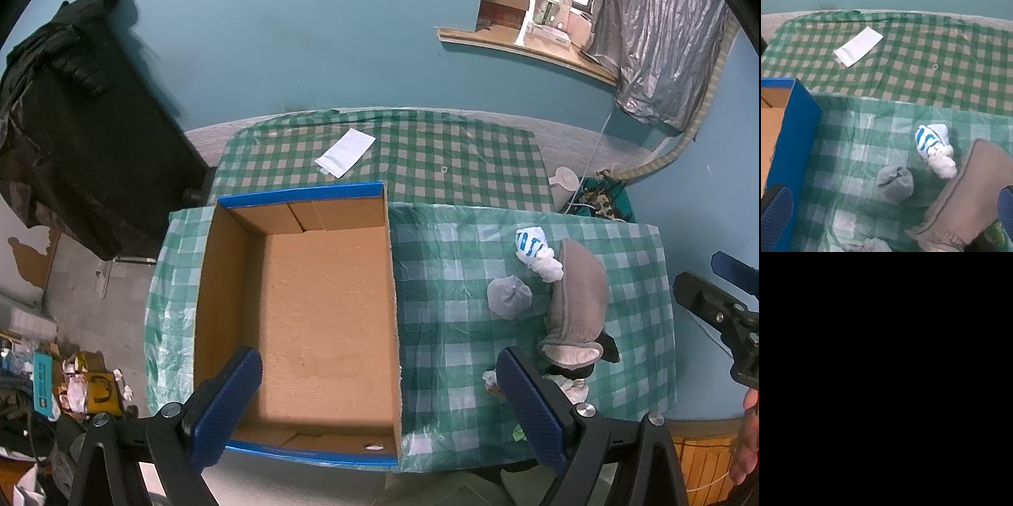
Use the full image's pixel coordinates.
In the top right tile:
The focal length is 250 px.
**Before I do anything, I need to know how wide the grey sock ball near column 895, row 184 is. Measure in cm.**
5.3

**how far is it the blue-striped white sock near column 933, row 141 to the taupe fuzzy slipper sock near column 969, row 204
Measure in cm.**
11.0

